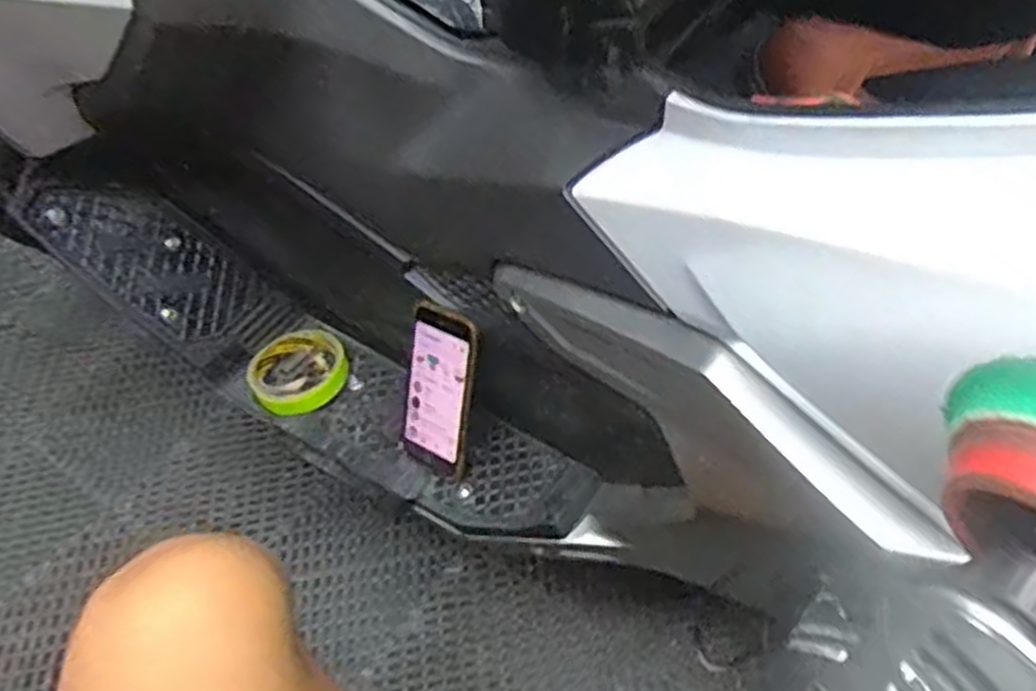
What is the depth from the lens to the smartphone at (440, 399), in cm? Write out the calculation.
Edges: (447, 311), (430, 466)
True size parallel to the image plane: about 12.5 cm
Size in the image = sqrt((447 - 430)^2 + (466 - 311)^2) = 156 px
Focal length: about 820 px
Distance from the camera = focal length * true size / size in the image = 820 * 12.5 / 156 = 65.7 cm
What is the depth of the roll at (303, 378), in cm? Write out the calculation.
Edges: (246, 372), (350, 372)
True size parallel to the image plane: about 9.6 cm
Size in the image = 350 - 246 = 104 px
Distance from the camera = focal length * true size / size in the image = 820 * 9.6 / 104 = 75.7 cm
